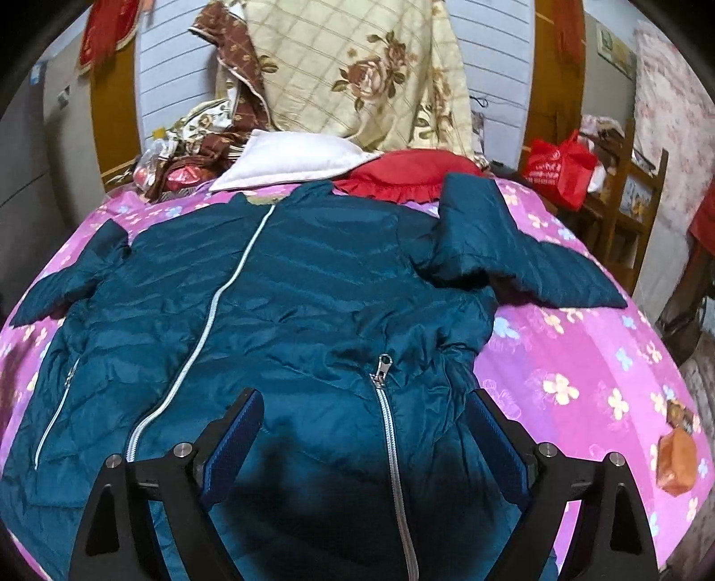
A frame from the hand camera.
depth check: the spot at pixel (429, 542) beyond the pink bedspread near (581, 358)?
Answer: no
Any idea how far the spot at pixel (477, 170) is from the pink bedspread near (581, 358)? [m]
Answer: 0.583 m
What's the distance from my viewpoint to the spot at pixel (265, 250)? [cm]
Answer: Roughly 34.5 cm.
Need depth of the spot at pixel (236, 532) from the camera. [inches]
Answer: 4.2 in, roughly.
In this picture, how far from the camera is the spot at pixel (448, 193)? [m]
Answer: 0.307 m from the camera.
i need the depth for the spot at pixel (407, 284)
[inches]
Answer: Estimated at 11.5 in.
